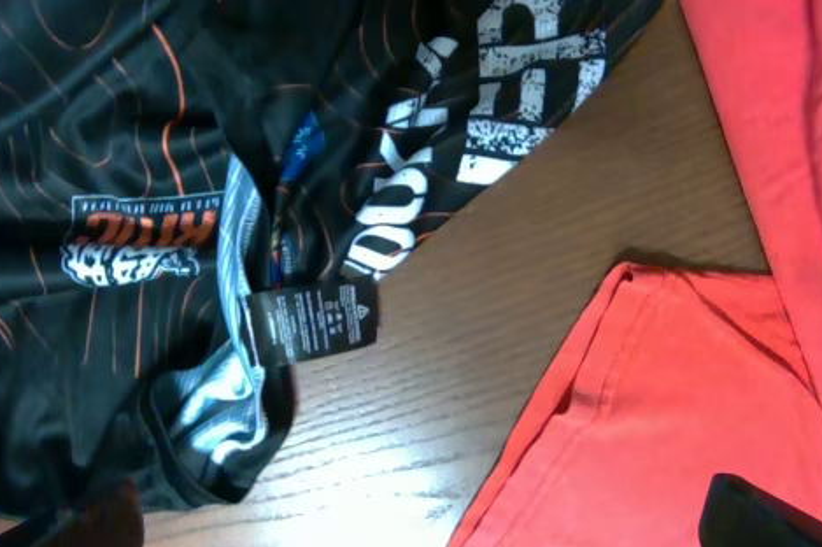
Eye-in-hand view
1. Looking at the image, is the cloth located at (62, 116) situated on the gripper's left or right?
Left
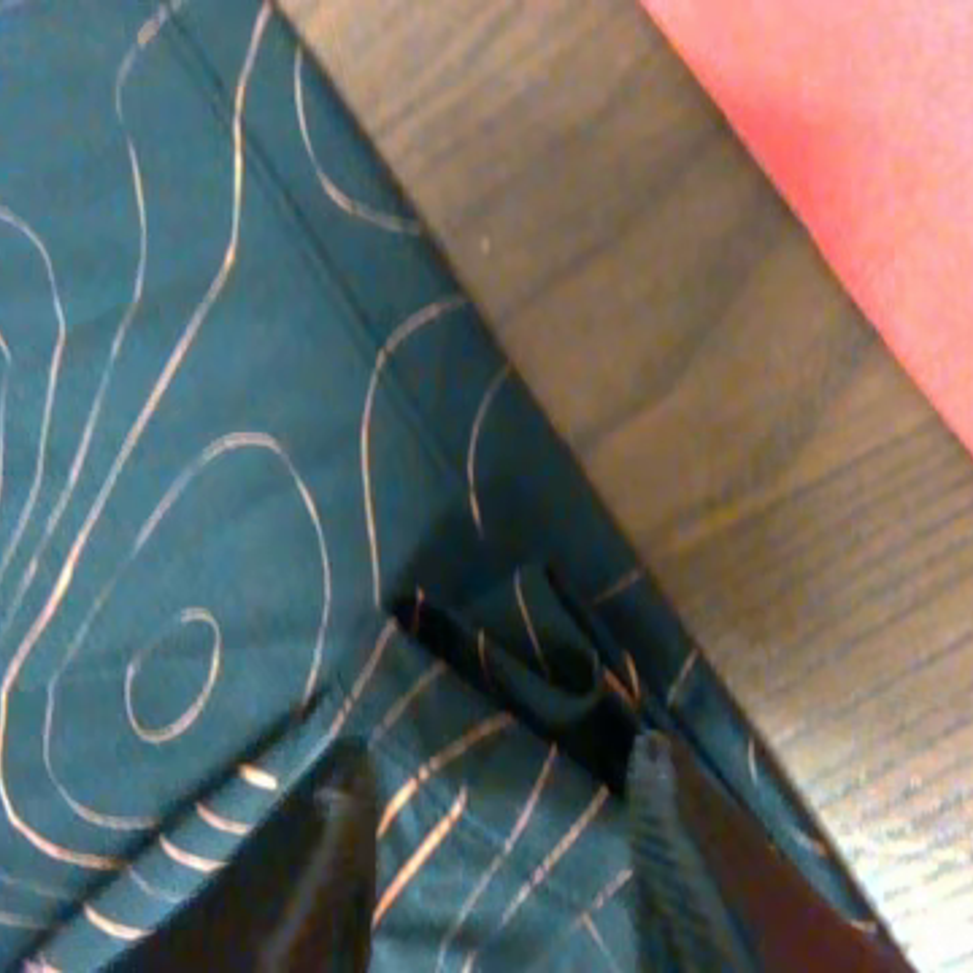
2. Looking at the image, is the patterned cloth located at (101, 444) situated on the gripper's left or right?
Left
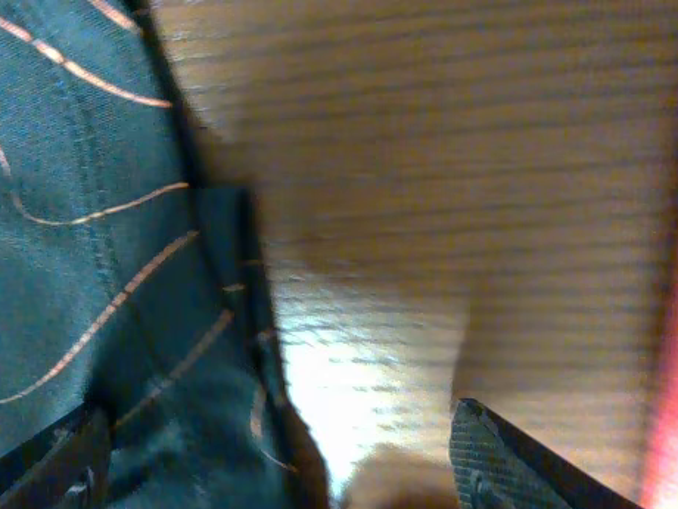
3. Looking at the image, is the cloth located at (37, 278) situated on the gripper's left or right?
Left
